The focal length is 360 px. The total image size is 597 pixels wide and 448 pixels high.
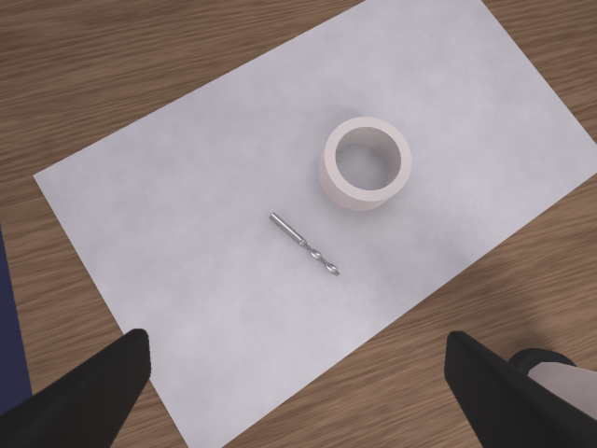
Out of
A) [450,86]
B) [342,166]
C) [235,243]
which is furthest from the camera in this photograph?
[450,86]

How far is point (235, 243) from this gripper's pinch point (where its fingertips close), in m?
0.321

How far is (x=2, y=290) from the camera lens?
1256mm

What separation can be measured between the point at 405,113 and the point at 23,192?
0.475 metres

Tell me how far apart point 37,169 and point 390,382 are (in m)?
0.478

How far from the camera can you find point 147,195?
425mm

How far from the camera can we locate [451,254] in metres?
0.443

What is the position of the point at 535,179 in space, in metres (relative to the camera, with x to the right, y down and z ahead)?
(0.311, -0.058, 0.472)

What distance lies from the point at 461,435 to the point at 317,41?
51.4cm

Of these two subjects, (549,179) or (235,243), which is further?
(549,179)

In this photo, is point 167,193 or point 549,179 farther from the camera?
point 549,179

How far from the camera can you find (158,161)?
0.434 m

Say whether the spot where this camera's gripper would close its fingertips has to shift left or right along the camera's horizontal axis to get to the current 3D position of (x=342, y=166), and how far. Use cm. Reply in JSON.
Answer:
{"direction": "right", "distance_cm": 5.6}

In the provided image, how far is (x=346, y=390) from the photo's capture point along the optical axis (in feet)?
1.329

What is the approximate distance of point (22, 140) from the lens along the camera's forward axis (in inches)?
16.84

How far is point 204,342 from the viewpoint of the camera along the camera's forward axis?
15.72 inches

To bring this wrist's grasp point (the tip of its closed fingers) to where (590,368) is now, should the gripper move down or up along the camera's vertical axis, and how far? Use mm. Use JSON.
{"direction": "down", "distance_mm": 133}

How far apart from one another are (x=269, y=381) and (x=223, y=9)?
47.4cm

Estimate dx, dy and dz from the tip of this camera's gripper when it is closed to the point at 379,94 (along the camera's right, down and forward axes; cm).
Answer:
(10.7, -21.1, 36.5)

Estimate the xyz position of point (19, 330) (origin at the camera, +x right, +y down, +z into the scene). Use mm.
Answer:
(-960, 367, 1237)

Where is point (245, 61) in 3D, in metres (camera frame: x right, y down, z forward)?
(-0.069, -0.214, 0.472)

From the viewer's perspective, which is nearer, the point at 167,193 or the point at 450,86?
the point at 167,193

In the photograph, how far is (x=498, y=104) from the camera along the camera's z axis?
489 mm

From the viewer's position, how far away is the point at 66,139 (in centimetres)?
43.2

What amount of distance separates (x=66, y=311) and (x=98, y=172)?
0.161 meters

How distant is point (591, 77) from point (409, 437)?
1.797ft

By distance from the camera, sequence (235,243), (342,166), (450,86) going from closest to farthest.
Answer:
(235,243)
(342,166)
(450,86)
